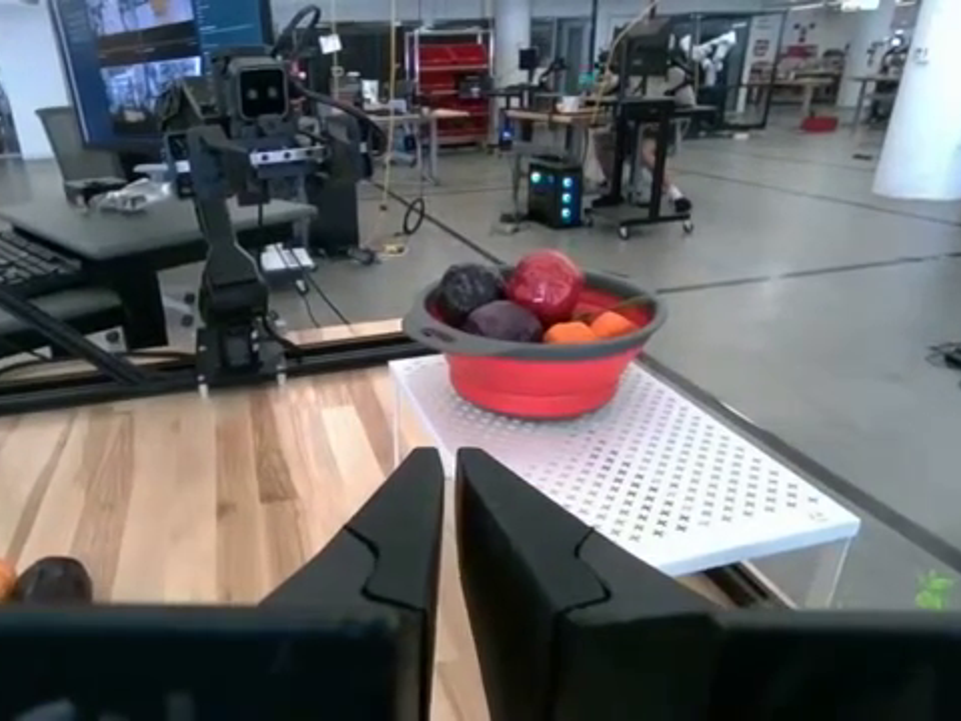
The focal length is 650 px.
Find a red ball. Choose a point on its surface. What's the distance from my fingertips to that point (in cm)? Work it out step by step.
Where the fingertips would meet: at (452, 471), depth ≈ 10.9 cm
Red ball: at (543, 287), depth ≈ 51.3 cm
Ahead = object depth - fingertip depth = 51.3 - 10.9 = 40.4 cm
Right of the fingertips ≈ 11.1 cm
Down from the fingertips ≈ -7.7 cm
Straight-line distance = √(ahead² + right² + down²) = √(40.4² + 11.1² + (-7.7)²) = 42.6 cm
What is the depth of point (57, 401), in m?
0.861
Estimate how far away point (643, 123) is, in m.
4.646
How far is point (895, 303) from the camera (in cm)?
337.6
